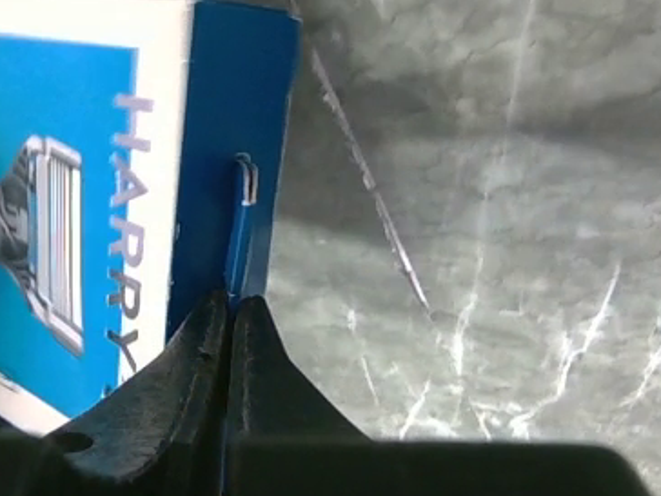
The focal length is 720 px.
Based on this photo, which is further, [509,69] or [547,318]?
[547,318]

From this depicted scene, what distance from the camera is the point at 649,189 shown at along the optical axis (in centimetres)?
14.1

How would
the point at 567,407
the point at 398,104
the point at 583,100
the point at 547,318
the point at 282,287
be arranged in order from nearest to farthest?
the point at 583,100 < the point at 398,104 < the point at 547,318 < the point at 567,407 < the point at 282,287

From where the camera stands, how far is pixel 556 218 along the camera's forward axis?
0.519 feet

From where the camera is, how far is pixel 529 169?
0.153 m

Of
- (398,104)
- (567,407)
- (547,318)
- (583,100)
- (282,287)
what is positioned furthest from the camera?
(282,287)

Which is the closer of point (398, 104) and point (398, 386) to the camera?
point (398, 104)

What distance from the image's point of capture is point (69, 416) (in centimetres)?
17.1

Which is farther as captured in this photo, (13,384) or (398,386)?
(398,386)

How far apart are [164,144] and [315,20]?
45mm

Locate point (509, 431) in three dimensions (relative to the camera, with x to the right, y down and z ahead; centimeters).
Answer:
(5.4, 5.6, 22.7)

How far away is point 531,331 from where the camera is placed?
0.617 ft

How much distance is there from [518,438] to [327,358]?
70 millimetres

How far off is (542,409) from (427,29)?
11.9 cm

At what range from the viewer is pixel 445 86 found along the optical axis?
0.149m

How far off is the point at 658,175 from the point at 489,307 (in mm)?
64

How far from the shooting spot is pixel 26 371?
0.179m

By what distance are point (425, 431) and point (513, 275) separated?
0.325 feet

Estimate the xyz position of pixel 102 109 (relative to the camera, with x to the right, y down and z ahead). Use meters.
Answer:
(-0.048, -0.029, 0.146)

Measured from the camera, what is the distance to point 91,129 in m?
0.149

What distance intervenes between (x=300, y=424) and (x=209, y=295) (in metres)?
0.066

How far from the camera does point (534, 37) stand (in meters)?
0.131

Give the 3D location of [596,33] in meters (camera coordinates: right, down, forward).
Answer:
(0.045, -0.037, 0.125)
